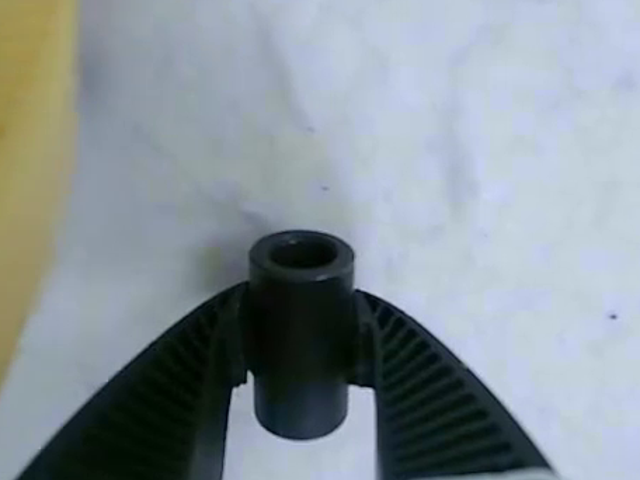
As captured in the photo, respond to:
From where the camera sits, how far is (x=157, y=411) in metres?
0.097

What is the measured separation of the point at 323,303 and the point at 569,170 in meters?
0.057

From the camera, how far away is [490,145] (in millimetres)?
124

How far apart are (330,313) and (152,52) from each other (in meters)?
0.058

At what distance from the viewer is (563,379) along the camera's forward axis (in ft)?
0.476

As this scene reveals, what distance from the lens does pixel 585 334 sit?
14.1cm

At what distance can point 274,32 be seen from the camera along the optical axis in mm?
115

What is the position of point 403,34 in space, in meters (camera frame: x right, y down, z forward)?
(0.015, -0.038, 0.116)

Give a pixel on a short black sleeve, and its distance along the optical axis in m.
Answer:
(301, 372), 0.119 m

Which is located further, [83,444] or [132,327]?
[132,327]

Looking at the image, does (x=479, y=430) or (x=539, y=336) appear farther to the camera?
(x=539, y=336)

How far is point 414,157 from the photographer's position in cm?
12.5

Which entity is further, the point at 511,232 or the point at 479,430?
the point at 511,232

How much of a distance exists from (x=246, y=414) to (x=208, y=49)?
0.081 metres

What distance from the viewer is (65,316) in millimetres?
135

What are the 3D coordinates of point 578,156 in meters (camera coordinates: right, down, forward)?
(0.051, -0.017, 0.126)

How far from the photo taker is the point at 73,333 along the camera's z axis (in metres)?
0.137

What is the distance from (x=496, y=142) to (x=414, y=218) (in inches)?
0.86
